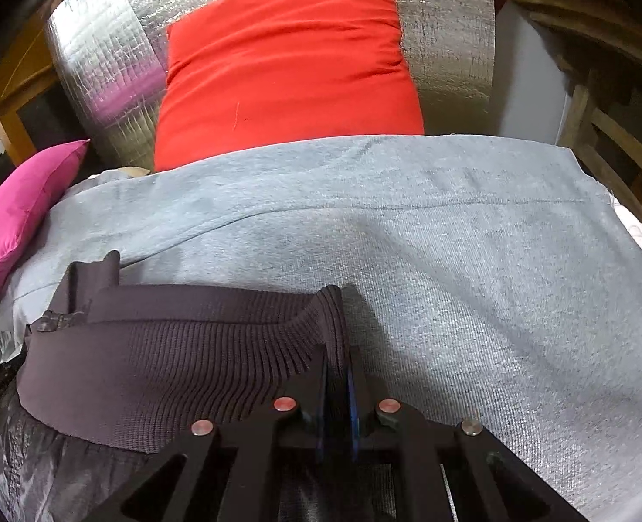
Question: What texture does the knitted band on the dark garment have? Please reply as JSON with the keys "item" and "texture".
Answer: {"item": "knitted band on dark garment", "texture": "ribbed"}

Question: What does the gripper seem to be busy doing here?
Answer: It seems to be handling a dark garment lying on a grey cloth, perhaps to move or fold it.

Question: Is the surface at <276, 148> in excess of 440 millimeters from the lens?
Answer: No

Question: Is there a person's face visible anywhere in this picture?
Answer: No, none is visible.

